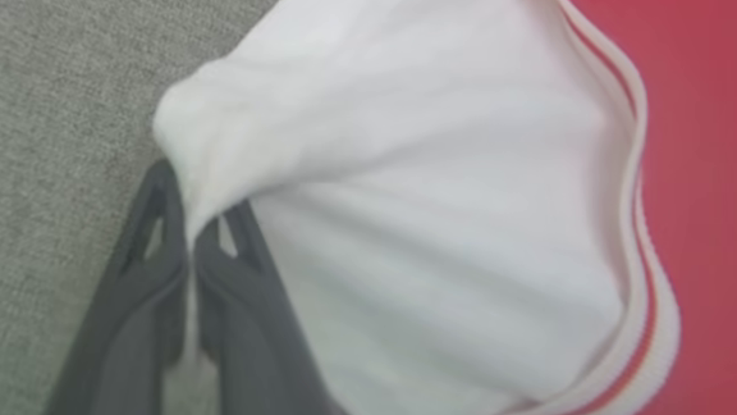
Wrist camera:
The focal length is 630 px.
Measured from the camera, the surface at (411, 387) is 5.4 inches away.
The depth of the surface at (630, 28) is 9.0 inches.
The surface at (552, 208) is at a depth of 5.5 inches.
Comparing the surface at (126, 368) and the surface at (42, 218), the smaller distance from the camera belongs to the surface at (126, 368).
